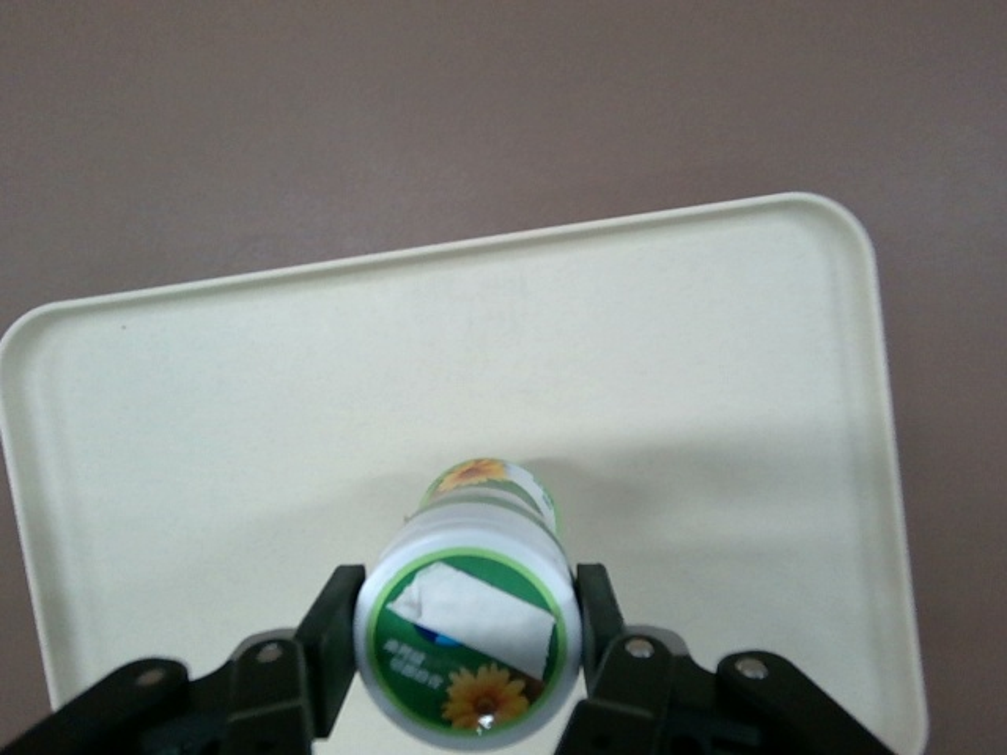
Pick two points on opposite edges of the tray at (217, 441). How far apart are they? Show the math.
True size ≈ 39.1 cm
Edges: (27, 567), (895, 468)
Apparent size = √((895 − 27)² + (567 − 468)²) = 874 px
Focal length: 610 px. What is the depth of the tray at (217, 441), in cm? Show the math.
Distance from the camera = focal length × true size / apparent size = 610 × 39.1 / 874 = 27.3 cm
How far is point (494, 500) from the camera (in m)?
0.158
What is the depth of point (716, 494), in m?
0.270
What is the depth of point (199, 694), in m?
0.103
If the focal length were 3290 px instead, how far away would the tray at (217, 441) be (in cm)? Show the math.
Distance from the camera = focal length × true size / apparent size = 3290 × 39.1 / 874 = 147.2 cm
